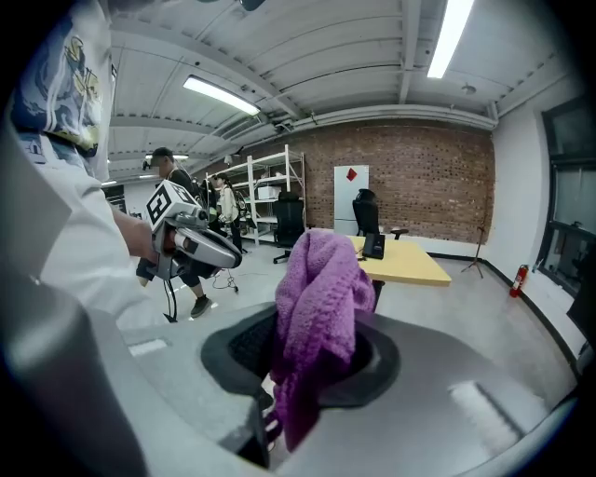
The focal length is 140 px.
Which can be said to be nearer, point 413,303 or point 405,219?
point 413,303

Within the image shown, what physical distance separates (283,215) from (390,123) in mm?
2360

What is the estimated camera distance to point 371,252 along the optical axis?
28.31 inches

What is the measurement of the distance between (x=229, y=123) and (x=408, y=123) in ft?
10.932

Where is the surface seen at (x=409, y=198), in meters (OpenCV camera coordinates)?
(1.771, -0.642, 1.934)

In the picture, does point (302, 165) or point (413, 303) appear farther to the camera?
point (302, 165)

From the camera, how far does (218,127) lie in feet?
7.681

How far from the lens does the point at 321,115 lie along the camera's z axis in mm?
1844

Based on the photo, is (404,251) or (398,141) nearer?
(404,251)

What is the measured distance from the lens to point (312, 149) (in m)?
2.441

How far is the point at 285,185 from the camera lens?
9.447ft

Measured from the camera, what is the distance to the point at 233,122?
2.271 meters

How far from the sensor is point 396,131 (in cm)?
172.2

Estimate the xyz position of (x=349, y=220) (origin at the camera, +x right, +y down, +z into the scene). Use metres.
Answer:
(0.713, -0.260, 1.977)

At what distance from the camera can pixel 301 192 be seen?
2766 millimetres

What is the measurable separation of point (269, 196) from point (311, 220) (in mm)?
952

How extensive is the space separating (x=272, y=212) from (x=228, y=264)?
120.71 inches
